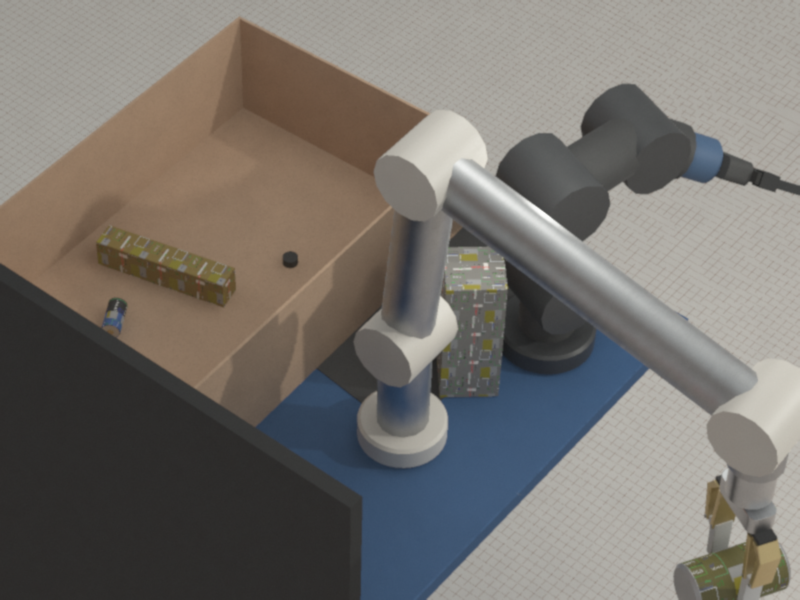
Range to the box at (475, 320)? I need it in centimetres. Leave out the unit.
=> 273
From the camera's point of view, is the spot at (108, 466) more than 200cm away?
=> Yes
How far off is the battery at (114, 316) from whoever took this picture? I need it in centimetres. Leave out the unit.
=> 288
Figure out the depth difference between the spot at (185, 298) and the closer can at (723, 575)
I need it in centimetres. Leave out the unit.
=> 44
